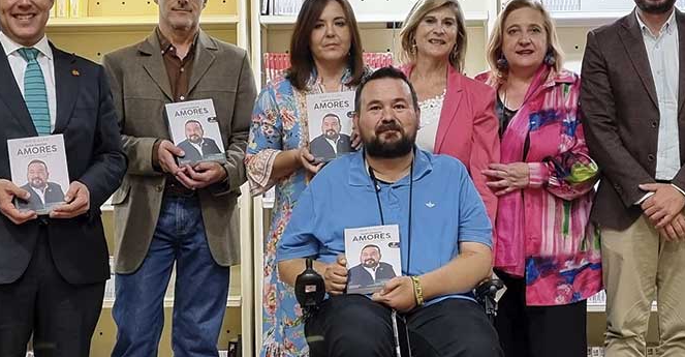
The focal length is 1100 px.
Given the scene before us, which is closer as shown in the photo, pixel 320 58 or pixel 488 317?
pixel 488 317

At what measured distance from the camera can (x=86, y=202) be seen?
10.7ft

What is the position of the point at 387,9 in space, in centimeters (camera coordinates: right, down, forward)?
(23, -86, 562)

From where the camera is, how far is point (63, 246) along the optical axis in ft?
10.7

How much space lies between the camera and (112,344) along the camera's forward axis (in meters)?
5.69

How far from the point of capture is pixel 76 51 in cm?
566

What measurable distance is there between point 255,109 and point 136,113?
16.5 inches

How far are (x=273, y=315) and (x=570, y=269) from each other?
1.04 metres

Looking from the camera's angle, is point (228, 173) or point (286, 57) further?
point (286, 57)

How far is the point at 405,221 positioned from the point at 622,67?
1.08 m

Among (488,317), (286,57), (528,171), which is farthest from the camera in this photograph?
(286,57)

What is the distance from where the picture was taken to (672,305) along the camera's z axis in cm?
378

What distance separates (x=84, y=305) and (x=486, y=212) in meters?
1.25

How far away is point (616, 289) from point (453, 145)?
76 cm

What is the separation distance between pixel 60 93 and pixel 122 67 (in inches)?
21.0

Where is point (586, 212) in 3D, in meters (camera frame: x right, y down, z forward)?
(0.85, 0.12, 3.81)

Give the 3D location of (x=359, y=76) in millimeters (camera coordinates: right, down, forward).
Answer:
(57, -351, 3771)

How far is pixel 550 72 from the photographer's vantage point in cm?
389

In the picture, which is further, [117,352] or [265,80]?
[265,80]

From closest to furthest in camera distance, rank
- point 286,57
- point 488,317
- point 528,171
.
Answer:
point 488,317
point 528,171
point 286,57

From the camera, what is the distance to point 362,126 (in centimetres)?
323

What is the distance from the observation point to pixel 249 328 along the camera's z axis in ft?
16.9

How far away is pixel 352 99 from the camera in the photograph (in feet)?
11.7
